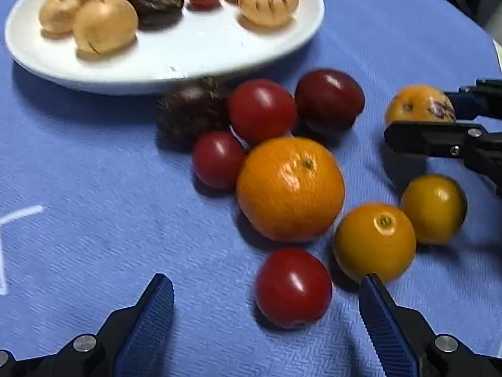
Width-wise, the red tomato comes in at 3cm.
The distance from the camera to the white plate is 20cm.
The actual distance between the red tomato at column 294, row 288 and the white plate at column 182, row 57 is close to 17cm.
